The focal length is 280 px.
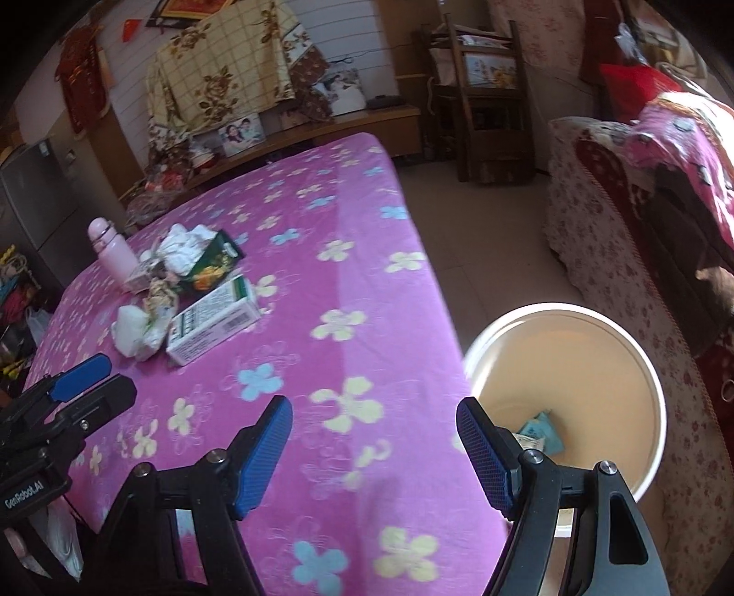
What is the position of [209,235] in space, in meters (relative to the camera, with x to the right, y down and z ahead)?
(-0.227, -0.123, 0.335)

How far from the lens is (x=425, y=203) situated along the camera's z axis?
1.182 metres

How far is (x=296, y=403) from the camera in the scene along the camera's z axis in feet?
0.640

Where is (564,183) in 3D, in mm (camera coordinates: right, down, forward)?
(554, -401, 593)

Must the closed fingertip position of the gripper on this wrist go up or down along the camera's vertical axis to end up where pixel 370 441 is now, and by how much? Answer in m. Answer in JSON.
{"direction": "down", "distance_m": 0.038}

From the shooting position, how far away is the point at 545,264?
815 millimetres

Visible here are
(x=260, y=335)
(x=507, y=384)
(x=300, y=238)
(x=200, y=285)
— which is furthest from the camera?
(x=507, y=384)

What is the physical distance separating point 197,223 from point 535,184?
1499 millimetres

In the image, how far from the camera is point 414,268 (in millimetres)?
260

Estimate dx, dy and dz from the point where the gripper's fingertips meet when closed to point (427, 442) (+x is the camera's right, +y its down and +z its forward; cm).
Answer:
(3.3, 3.7, 3.1)

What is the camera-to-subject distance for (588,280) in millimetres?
620

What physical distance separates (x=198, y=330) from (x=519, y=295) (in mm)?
812

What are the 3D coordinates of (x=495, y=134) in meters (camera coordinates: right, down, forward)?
(0.575, -0.878, 0.996)

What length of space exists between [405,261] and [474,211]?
1.002 metres

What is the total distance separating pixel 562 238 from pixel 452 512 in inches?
34.98

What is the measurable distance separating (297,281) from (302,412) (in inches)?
5.68

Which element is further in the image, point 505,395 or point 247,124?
point 247,124

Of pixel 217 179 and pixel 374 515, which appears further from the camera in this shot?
pixel 217 179

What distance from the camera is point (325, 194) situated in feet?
1.360

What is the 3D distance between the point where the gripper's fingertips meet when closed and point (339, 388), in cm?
7.3

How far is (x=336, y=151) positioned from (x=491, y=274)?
0.592m

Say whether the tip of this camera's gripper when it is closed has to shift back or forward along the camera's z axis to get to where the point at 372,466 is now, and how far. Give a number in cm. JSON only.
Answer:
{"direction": "forward", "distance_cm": 2.8}

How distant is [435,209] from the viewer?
1138 mm

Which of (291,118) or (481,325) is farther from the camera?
(291,118)

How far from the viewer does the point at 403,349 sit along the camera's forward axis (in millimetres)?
207

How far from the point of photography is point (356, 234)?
0.317 meters

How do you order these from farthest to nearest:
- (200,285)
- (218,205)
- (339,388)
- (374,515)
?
(218,205)
(200,285)
(339,388)
(374,515)
